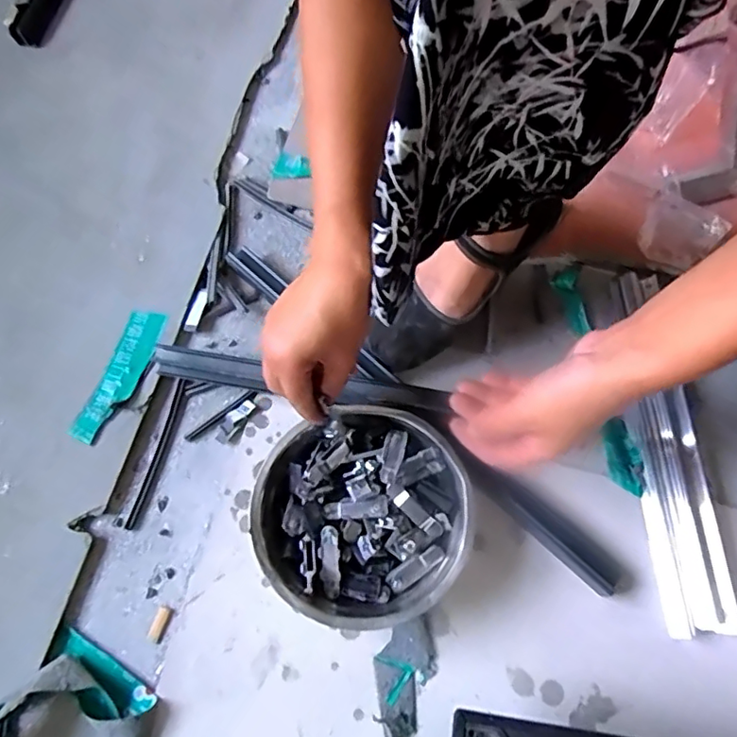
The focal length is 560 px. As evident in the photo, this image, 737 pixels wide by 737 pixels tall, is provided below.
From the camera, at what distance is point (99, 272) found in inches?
24.38

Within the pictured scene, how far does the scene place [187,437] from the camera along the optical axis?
556mm

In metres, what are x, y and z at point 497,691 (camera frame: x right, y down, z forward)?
(0.107, 0.269, 0.467)

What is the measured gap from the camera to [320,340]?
0.40m

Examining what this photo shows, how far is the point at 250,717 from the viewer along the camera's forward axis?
1.538 ft

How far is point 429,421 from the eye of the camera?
50.6cm

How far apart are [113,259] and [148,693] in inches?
17.20

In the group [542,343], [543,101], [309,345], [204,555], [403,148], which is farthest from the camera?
[542,343]

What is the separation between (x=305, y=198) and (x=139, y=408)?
295 millimetres

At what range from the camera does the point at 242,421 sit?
557 mm

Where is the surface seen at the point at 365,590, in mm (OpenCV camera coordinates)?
(-3, 184, 466)

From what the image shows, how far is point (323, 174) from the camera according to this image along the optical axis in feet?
1.25

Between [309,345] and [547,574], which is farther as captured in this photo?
[547,574]

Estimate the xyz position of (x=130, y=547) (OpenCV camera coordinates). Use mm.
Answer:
(-221, 167, 522)

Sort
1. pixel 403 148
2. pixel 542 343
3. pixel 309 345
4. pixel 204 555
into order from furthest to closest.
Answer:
pixel 542 343 > pixel 204 555 > pixel 309 345 > pixel 403 148

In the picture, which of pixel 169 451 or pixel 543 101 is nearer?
pixel 543 101

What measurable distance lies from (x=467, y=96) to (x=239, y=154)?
0.43 metres

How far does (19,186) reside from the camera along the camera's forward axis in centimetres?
66.5

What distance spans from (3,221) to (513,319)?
0.59 metres

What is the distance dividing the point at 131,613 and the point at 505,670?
33.0cm

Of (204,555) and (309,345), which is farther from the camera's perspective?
(204,555)

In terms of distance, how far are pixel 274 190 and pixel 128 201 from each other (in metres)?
0.17

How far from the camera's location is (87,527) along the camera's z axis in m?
0.52
